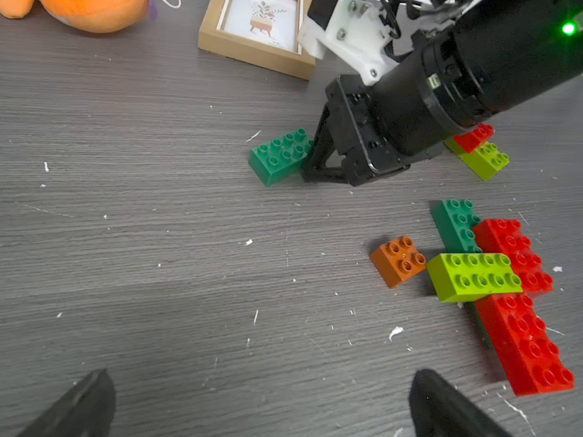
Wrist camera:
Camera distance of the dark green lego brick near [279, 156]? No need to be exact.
Its depth is about 11 in.
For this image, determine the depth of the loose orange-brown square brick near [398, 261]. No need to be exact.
I'd say 11 in.
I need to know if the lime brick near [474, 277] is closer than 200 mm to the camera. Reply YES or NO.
NO
